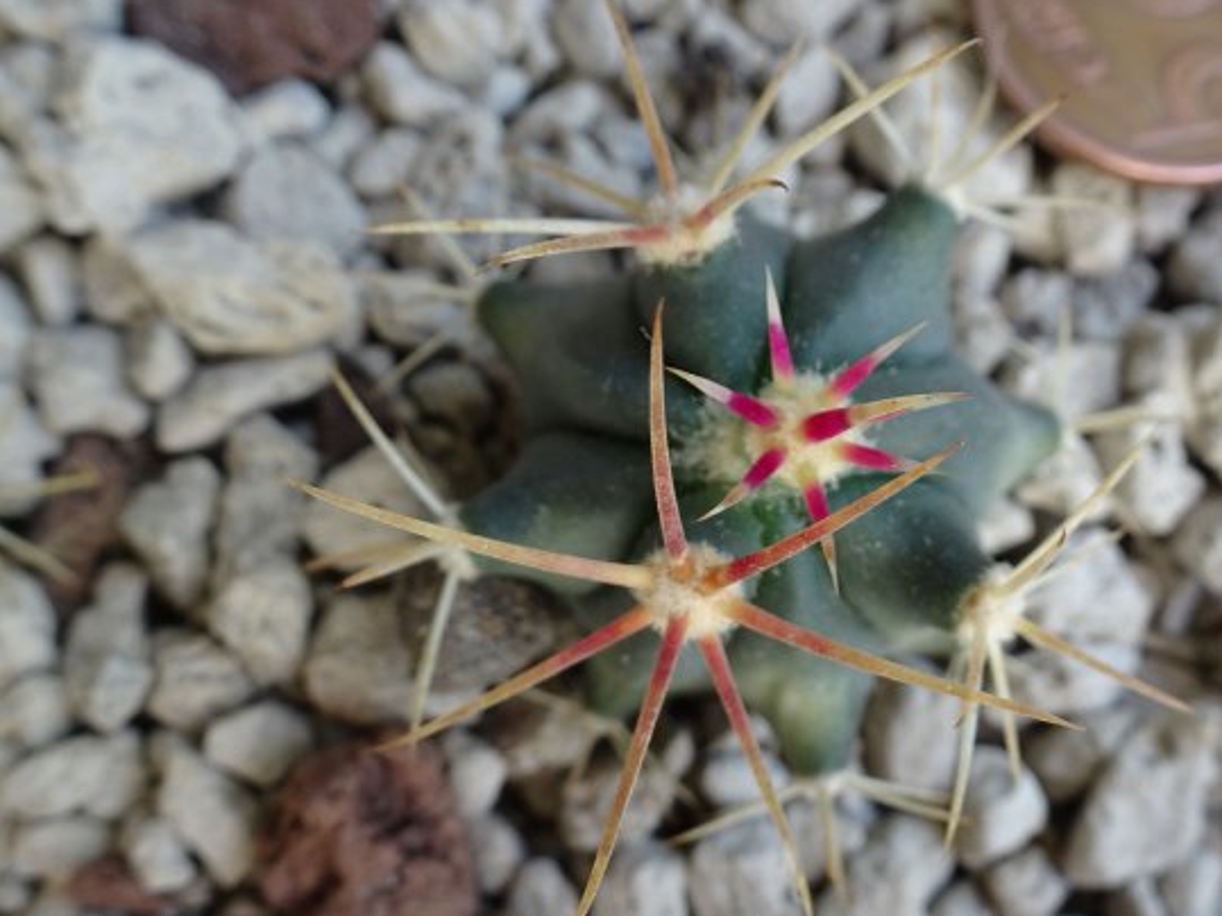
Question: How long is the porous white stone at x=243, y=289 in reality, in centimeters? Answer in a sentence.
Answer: The maximum extent of the porous white stone at x=243, y=289 is roughly 1.1 cm.

